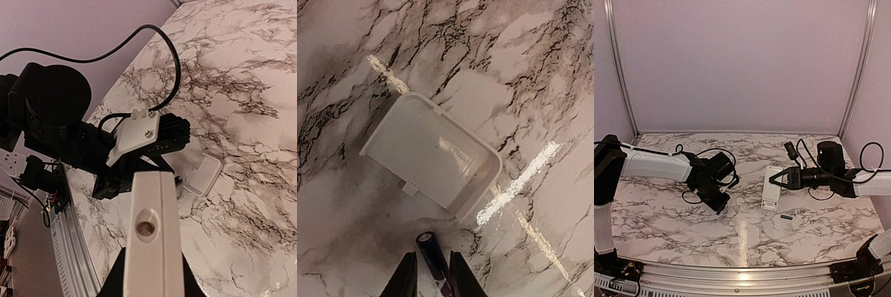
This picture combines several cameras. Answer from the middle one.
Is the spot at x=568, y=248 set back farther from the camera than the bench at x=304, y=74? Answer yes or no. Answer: yes
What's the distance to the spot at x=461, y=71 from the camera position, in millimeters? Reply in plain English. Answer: The range from the camera to the spot at x=461, y=71 is 95 millimeters.
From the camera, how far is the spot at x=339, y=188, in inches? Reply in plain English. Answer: Seen from the camera, the spot at x=339, y=188 lies at a depth of 3.7 inches.
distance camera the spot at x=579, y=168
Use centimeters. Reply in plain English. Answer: The distance between the lens and the spot at x=579, y=168 is 10.8 centimeters.
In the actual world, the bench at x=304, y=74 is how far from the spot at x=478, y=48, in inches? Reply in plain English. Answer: The estimated distance from the spot at x=478, y=48 to the bench at x=304, y=74 is 3.5 inches.
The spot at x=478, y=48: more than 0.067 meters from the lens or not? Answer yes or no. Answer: yes
